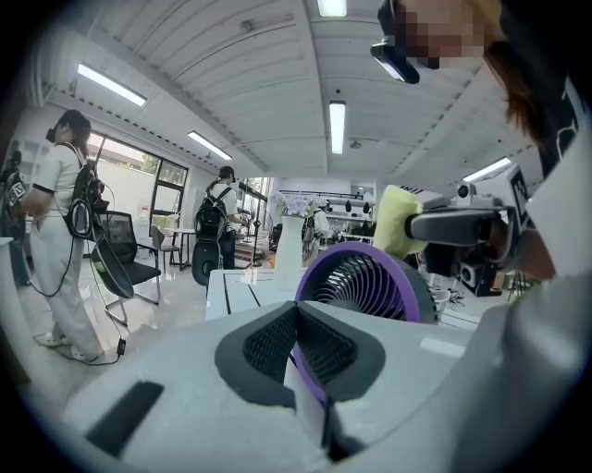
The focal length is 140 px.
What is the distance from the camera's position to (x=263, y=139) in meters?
2.68

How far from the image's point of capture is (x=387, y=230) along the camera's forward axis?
0.398 ft

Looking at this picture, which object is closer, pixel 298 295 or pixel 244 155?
pixel 298 295

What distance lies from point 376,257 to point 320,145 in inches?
129.26

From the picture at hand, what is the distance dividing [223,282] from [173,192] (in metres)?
4.57

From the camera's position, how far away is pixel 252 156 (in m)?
3.38

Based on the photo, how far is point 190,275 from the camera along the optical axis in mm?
2090

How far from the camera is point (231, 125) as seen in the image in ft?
7.16

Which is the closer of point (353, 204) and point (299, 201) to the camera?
point (299, 201)

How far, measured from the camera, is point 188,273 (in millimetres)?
2146

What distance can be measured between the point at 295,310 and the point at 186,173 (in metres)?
5.15

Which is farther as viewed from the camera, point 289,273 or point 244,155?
point 244,155

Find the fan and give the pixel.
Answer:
[370,287]

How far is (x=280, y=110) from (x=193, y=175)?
3379 mm

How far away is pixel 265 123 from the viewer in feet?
7.12

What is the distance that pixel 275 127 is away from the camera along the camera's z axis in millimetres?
2297

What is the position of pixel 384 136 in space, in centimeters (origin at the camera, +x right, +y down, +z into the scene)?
(161.6, -177.4, 199.7)

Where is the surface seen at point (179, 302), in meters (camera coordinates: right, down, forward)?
(-1.454, 0.879, 1.334)
